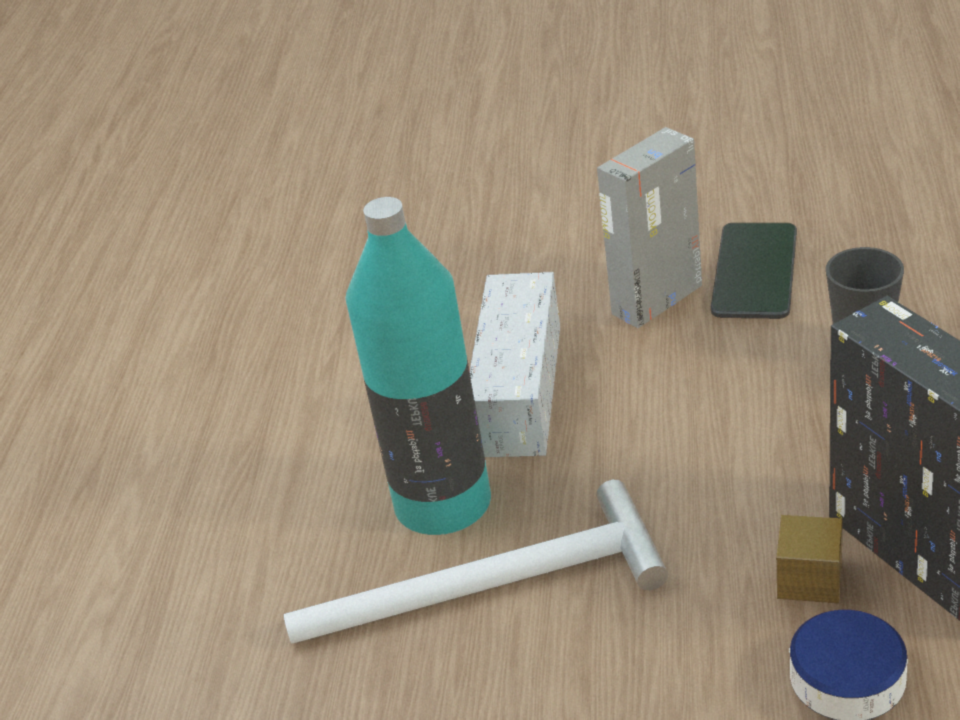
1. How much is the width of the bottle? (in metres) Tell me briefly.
Approximately 0.09 meters.
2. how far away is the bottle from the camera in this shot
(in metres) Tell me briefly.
The depth is 1.24 meters.
